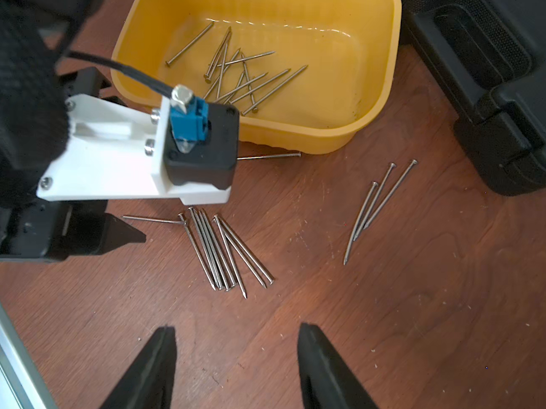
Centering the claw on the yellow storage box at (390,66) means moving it 11.4 cm to the right and 6.5 cm up.
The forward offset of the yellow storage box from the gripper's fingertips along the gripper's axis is 16.9 cm.
